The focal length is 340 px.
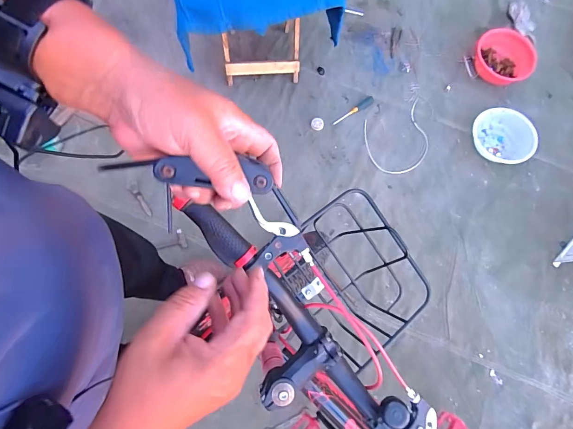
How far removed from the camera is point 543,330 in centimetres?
119.6

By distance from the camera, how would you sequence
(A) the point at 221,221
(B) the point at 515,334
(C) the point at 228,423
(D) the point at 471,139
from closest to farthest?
1. (A) the point at 221,221
2. (C) the point at 228,423
3. (B) the point at 515,334
4. (D) the point at 471,139

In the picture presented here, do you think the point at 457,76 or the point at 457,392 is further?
the point at 457,76

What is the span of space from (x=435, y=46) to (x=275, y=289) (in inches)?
60.44

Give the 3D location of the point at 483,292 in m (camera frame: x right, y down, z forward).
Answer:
(0.715, 0.283, 1.244)

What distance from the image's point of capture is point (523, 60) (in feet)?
4.606

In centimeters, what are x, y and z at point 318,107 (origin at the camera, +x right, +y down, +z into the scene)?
(14.0, -46.4, 149.0)

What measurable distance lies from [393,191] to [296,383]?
1.061 meters

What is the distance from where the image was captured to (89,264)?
0.349m

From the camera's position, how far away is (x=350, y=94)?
1.477m

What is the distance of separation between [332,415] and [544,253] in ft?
3.678

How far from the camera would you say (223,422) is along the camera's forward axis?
1049 millimetres

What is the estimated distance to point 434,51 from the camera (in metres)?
1.513

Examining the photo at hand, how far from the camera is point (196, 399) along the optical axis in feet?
0.756

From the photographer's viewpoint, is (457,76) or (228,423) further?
(457,76)

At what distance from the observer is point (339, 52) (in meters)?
1.505

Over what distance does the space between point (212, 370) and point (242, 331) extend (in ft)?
0.103

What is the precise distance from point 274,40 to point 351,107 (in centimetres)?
49.3

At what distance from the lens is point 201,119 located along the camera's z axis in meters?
0.233

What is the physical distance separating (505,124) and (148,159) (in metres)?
1.477

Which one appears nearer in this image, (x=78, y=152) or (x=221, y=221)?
(x=221, y=221)

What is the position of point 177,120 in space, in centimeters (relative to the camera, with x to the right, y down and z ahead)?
(-7.2, -6.2, 22.7)

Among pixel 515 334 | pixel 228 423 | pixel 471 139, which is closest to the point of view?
pixel 228 423
